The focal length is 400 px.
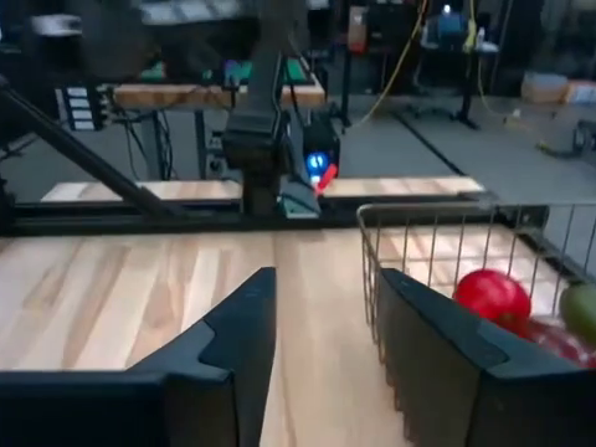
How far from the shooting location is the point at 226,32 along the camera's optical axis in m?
0.25

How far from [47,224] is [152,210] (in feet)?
0.48

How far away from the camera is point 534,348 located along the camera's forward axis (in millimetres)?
65

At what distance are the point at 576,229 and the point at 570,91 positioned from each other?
9.671 feet

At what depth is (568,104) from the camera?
452.5 centimetres

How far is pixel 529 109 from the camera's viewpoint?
14.817 feet

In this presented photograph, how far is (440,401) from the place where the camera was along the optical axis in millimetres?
72

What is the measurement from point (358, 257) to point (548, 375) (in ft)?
1.58

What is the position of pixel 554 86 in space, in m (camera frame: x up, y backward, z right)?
(1.515, -4.417, 2.833)

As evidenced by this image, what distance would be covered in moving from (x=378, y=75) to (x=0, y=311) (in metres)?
4.14

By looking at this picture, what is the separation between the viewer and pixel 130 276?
478mm

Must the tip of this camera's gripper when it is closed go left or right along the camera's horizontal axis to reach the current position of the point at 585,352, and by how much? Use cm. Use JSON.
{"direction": "right", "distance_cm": 20.0}

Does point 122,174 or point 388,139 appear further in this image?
point 388,139

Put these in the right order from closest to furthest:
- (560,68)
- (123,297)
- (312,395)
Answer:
(312,395), (123,297), (560,68)

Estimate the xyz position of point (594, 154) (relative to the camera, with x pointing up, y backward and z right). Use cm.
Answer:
(58.9, -342.1, 253.5)

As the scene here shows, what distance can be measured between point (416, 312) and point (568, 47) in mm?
5422

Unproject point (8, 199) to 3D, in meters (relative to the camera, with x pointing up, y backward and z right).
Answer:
(0.033, -0.541, -0.390)

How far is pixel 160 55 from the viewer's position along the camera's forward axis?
238mm

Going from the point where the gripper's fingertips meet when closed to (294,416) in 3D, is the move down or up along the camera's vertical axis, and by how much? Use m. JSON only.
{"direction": "down", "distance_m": 0.135}

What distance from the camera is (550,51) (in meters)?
4.31

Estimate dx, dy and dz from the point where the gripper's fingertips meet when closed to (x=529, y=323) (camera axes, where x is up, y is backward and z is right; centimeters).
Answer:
(-6.2, -21.4, 17.5)

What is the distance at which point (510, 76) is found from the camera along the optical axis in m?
4.46

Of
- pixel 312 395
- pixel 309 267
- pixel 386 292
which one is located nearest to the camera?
pixel 386 292

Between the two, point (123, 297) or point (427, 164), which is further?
point (427, 164)

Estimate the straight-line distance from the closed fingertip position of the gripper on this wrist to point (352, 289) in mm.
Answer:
363

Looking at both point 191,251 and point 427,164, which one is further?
point 427,164
